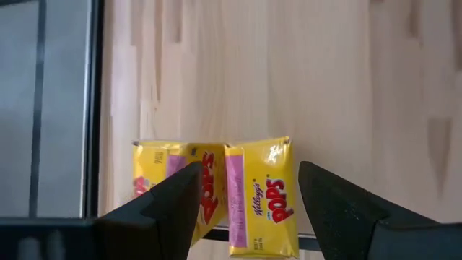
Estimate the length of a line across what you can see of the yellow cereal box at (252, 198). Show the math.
Physical size ≈ 4.0 cm
Edge pixels: (229, 200), (295, 197)
Apparent size = √((295 − 229)² + (200 − 197)²) = 66 px
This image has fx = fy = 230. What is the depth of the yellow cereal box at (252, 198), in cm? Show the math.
Distance = focal length × physical size / apparent size = 230 × 4.0 / 66 = 13.9 cm
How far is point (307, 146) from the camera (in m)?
0.25
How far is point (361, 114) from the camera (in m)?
0.24
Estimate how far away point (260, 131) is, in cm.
26.6
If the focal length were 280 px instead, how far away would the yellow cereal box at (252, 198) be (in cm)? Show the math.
Distance = focal length × physical size / apparent size = 280 × 4.0 / 66 = 17.0 cm
